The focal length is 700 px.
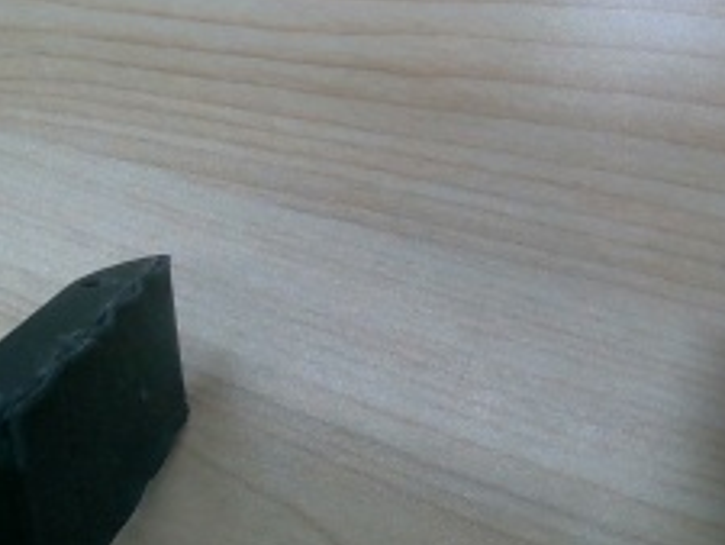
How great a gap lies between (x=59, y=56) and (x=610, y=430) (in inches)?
4.61

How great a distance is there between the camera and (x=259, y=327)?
107 mm

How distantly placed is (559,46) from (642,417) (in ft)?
0.229

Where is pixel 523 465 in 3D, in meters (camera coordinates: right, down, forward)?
(0.022, 0.026, 0.095)

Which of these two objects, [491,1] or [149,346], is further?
[491,1]

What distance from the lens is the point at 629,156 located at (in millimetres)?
115

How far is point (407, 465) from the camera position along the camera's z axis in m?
0.096

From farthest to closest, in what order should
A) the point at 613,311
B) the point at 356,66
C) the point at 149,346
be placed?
the point at 356,66 > the point at 613,311 > the point at 149,346

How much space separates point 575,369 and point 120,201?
77mm

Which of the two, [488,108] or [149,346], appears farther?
[488,108]

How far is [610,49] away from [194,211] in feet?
0.264

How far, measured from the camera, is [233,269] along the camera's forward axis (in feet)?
0.367

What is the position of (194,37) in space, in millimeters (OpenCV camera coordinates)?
(-32, -45, 134)

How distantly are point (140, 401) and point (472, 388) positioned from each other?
0.148 ft

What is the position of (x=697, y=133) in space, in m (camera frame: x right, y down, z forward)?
(0.058, -0.024, 0.116)

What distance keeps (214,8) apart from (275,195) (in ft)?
0.150

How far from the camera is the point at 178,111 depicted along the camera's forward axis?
126mm

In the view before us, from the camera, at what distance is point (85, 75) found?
5.18 inches

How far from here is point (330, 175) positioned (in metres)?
0.118

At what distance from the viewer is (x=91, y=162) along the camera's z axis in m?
0.123

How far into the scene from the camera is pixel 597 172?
0.376ft

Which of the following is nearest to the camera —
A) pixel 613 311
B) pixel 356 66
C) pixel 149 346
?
pixel 149 346
